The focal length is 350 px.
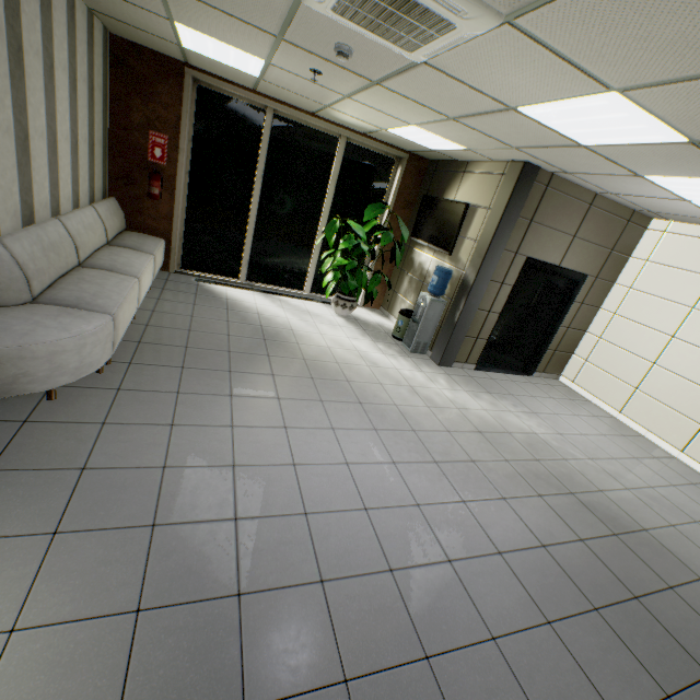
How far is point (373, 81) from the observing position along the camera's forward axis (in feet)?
12.0

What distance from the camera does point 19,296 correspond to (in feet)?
9.48

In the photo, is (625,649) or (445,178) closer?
(625,649)

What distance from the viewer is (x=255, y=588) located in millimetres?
2047

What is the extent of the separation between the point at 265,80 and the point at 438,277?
3.80m

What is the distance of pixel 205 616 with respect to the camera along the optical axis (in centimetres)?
186

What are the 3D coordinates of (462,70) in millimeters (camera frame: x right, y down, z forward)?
(880, -2194, 2748)

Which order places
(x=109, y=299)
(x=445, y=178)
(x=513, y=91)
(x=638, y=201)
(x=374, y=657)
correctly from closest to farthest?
(x=374, y=657), (x=513, y=91), (x=109, y=299), (x=638, y=201), (x=445, y=178)

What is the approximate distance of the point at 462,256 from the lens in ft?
19.3

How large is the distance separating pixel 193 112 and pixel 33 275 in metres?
4.25

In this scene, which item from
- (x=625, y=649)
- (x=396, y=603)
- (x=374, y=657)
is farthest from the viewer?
(x=625, y=649)

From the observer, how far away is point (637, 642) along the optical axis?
2.42 meters

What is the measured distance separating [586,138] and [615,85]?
1.22 m

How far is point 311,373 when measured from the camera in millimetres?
4582

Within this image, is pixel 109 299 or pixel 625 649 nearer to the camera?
pixel 625 649

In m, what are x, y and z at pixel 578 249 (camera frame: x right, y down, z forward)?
(3.85, -1.69, 5.91)

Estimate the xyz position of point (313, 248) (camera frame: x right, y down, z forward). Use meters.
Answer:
(-0.78, -2.14, 7.41)

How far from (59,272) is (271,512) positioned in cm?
321

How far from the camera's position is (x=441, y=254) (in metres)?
6.41

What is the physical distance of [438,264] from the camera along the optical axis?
21.2 feet

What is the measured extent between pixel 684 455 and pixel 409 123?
6406mm

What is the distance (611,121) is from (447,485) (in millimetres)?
3393
